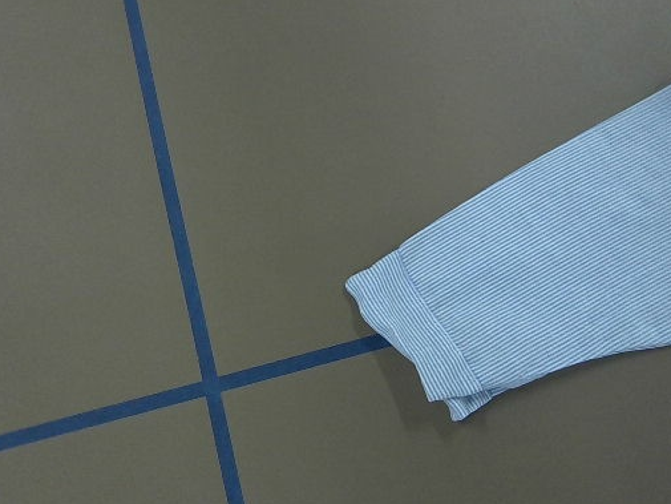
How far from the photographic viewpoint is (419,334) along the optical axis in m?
0.401

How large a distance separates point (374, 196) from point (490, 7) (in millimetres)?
171

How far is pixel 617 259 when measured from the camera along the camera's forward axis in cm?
41.5

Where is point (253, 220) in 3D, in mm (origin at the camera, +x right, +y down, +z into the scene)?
(-57, -22, 430)

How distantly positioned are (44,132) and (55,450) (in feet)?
0.723

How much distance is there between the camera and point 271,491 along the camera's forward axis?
394mm

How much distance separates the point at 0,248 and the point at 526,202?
1.197 feet

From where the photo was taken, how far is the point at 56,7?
0.468 m

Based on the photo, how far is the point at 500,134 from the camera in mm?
438

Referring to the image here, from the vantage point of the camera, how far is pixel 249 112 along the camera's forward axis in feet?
1.465

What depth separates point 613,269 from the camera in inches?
16.28

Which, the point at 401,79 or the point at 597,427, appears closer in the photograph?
the point at 597,427

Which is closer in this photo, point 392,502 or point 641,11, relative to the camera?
point 392,502

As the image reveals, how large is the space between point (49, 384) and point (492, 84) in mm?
369

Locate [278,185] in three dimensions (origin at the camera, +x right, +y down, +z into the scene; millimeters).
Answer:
(-40, -47, 435)

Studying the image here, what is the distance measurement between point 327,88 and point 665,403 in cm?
31.3

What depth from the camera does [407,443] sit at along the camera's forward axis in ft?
1.303

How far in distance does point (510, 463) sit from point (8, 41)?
1.525 ft

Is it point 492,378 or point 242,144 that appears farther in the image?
point 242,144

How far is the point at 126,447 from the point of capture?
40.1 cm

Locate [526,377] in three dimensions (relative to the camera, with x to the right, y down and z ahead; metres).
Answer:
(0.123, 0.080, 0.394)
